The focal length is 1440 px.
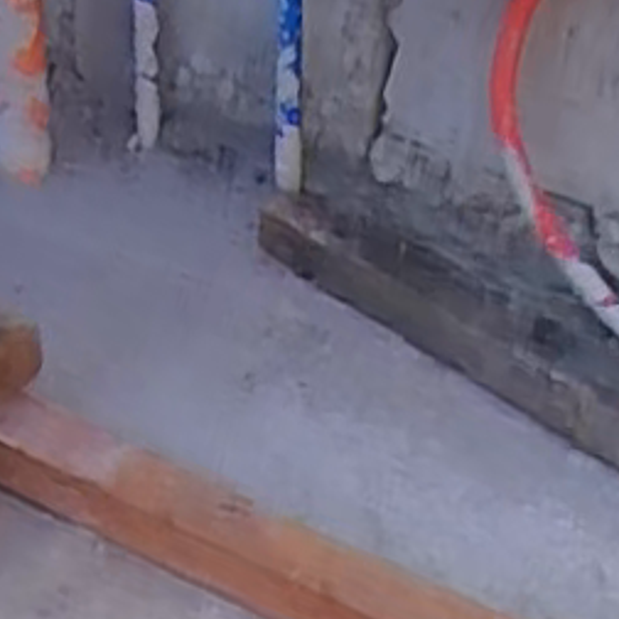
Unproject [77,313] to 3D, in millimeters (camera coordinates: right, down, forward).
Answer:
(-200, 3, 1241)

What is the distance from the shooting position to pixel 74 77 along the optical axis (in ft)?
4.80

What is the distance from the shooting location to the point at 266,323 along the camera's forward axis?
1.19m

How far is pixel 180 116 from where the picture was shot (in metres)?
1.43

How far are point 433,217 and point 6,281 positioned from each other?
38.7 centimetres

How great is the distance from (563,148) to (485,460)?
31.1 cm

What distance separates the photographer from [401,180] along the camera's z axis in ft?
4.28

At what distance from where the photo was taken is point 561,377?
106.1 cm

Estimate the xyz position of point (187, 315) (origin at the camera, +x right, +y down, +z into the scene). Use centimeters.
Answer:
(-10.3, 0.5, 121.8)

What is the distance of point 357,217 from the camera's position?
1.32m

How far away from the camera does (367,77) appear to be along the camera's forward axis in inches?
51.79

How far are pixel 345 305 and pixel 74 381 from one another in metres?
0.23

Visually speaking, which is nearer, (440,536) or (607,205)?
(440,536)

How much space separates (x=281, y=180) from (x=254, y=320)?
19.3 cm

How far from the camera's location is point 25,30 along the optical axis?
128.9cm

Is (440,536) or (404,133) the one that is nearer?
(440,536)

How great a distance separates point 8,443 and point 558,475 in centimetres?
38.6

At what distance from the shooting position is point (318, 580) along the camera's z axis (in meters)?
0.83

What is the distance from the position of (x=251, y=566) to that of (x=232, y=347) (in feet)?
1.12

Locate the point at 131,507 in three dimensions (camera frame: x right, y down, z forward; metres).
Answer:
(-0.113, 0.125, 0.905)
